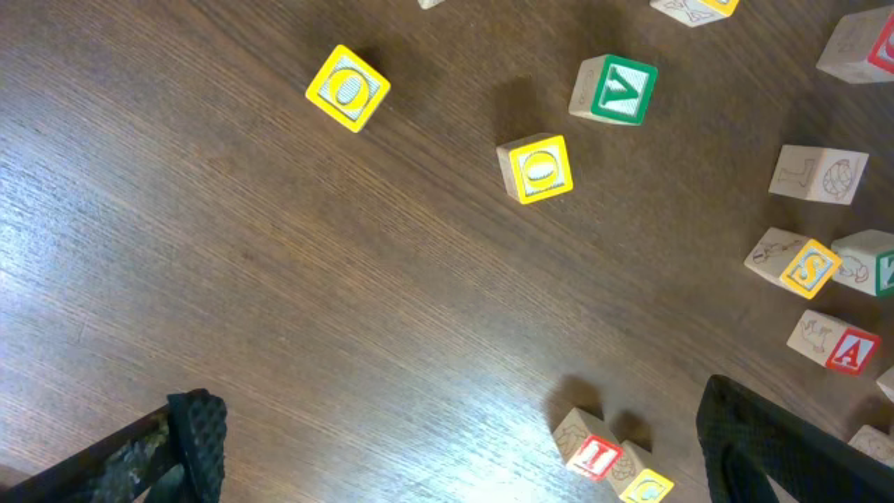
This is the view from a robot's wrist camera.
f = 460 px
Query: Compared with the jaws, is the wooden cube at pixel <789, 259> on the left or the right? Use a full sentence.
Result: The lateral correction needed for the wooden cube at pixel <789, 259> is to the right.
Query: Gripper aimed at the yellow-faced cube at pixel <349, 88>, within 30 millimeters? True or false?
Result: false
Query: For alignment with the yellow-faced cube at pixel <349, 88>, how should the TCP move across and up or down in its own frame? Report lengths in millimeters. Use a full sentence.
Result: To line the gripper up with the yellow-faced cube at pixel <349, 88> in its own frame, it should move 47 millimeters to the left and 47 millimeters up.
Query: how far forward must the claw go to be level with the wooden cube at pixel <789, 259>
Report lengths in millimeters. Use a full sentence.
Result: Looking down the gripper's axis, the fingertips are behind the wooden cube at pixel <789, 259> by 177 millimeters.
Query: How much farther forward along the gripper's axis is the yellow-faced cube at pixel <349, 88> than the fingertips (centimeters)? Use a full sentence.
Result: In the pointing direction, the distance still to close between the jaws and the yellow-faced cube at pixel <349, 88> is 16.0 centimeters.
